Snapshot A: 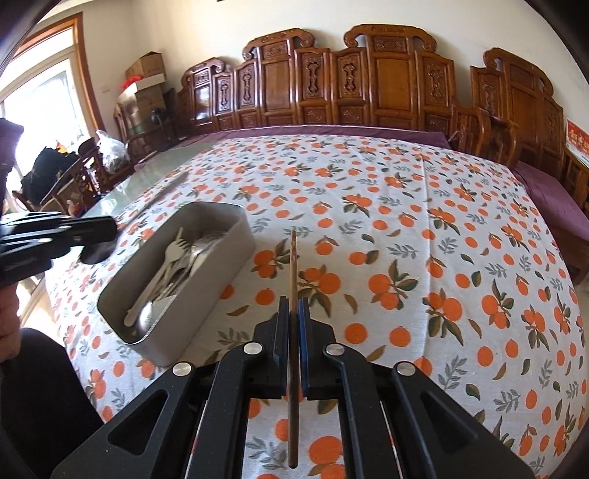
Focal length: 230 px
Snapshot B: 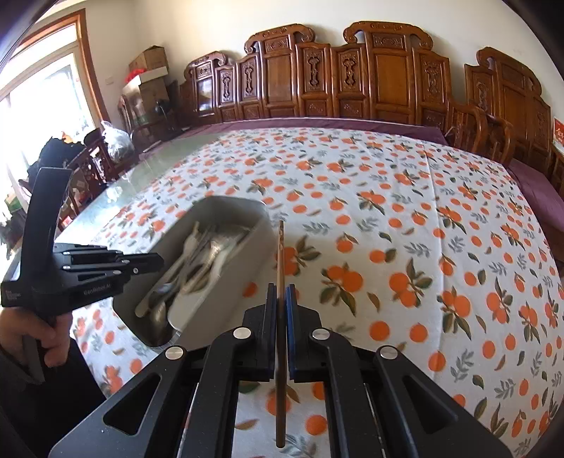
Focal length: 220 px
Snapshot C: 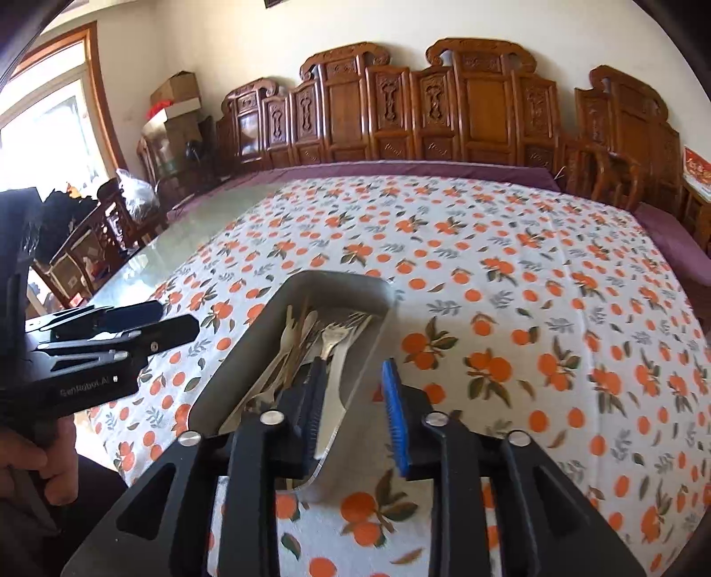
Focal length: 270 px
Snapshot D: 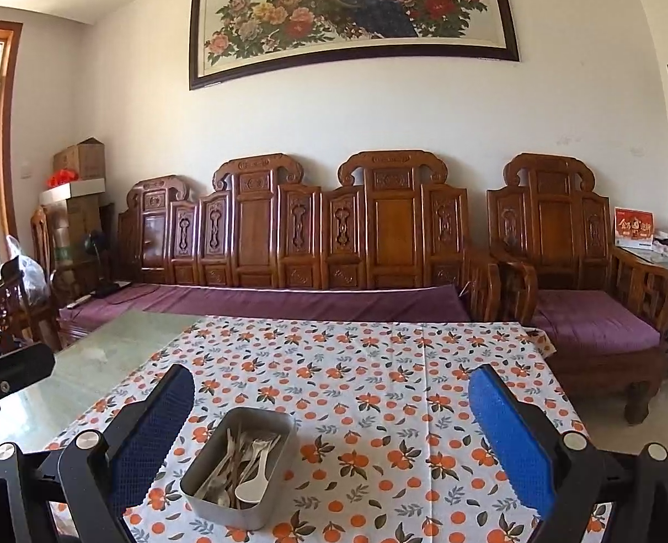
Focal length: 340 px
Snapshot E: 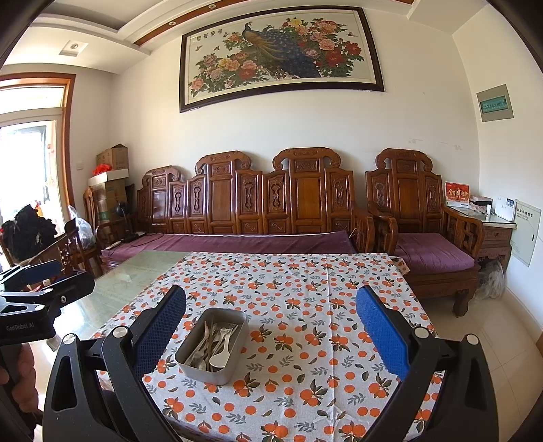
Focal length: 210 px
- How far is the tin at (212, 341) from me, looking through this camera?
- Estimated at 43.9 cm.
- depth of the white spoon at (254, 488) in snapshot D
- Approximately 40.1 cm.
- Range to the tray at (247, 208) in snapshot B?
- The camera is 28.4 cm from the tray at (247, 208) in snapshot B.
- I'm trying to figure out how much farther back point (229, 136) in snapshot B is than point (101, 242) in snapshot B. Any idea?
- I'd say 33.4 cm.
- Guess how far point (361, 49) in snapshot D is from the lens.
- Maybe 143.8 cm.
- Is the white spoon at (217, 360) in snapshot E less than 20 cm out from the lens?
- nope
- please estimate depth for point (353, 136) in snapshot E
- It's about 146.3 cm away.
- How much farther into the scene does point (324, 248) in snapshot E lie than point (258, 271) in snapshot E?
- Around 42.9 cm, I think.
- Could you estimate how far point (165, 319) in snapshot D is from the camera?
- I'd say 104.6 cm.
